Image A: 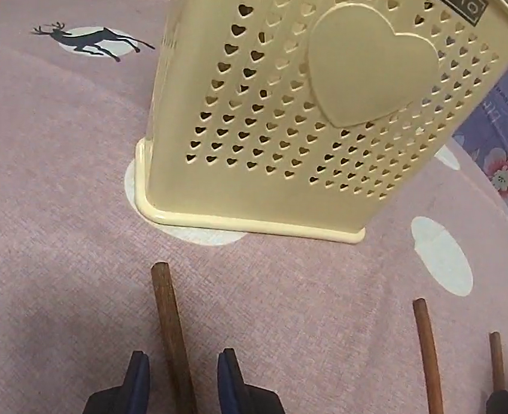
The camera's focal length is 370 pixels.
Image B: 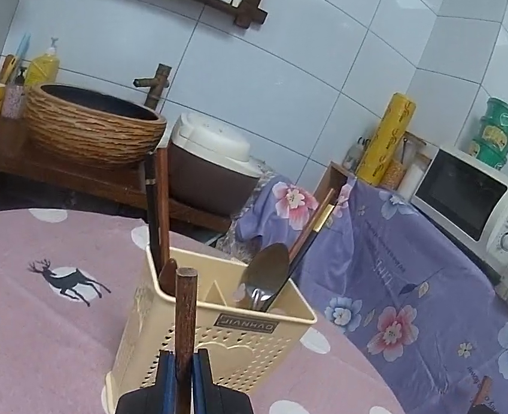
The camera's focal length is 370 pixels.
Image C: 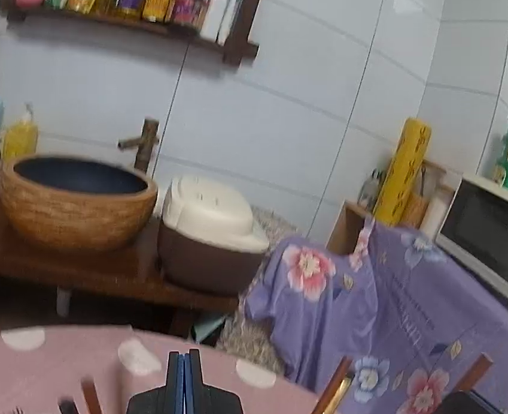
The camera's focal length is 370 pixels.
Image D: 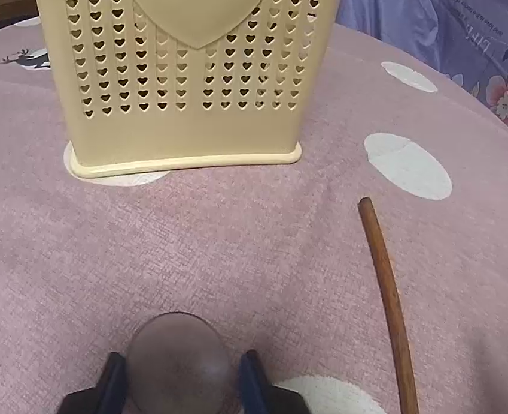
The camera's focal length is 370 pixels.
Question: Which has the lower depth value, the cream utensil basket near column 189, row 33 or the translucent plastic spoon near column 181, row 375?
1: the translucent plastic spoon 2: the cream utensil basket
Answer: 1: the translucent plastic spoon

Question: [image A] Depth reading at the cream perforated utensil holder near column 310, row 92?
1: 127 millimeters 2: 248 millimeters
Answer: 1: 127 millimeters

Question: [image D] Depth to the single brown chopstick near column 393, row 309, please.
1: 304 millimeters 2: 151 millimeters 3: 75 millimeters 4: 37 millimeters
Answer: 2: 151 millimeters

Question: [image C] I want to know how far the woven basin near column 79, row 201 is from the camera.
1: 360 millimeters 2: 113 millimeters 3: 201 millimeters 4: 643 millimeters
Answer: 4: 643 millimeters

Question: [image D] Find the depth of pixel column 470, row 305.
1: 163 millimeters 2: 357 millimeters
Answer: 1: 163 millimeters

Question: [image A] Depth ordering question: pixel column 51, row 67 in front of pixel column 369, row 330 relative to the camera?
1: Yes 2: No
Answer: 2: No

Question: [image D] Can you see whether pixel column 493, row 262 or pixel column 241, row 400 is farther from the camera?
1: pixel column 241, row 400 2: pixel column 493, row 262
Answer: 2: pixel column 493, row 262

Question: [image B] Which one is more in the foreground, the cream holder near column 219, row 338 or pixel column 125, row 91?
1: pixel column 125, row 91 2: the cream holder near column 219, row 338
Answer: 2: the cream holder near column 219, row 338

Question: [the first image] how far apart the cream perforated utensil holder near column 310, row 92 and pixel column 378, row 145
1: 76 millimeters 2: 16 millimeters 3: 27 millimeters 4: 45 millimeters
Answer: 4: 45 millimeters

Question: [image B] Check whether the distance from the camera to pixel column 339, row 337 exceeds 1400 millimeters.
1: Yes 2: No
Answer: 2: No

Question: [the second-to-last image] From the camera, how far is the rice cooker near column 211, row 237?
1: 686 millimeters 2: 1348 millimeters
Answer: 1: 686 millimeters

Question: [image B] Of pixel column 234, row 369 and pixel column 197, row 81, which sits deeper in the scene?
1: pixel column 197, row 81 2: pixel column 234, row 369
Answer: 1: pixel column 197, row 81

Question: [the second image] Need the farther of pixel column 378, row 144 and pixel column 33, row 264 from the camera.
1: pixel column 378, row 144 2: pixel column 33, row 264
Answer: 1: pixel column 378, row 144

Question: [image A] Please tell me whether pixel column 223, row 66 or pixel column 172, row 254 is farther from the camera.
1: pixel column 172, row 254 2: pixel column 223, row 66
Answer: 1: pixel column 172, row 254

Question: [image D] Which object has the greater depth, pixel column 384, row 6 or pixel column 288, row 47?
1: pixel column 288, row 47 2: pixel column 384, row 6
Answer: 2: pixel column 384, row 6

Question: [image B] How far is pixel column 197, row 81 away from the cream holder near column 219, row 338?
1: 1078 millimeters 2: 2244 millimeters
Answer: 1: 1078 millimeters

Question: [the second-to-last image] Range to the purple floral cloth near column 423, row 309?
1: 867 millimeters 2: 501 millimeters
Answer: 1: 867 millimeters

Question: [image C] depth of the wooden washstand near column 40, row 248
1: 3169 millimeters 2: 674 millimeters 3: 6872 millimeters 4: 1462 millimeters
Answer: 2: 674 millimeters

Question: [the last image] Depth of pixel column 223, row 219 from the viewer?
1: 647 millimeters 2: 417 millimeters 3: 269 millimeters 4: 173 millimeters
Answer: 4: 173 millimeters

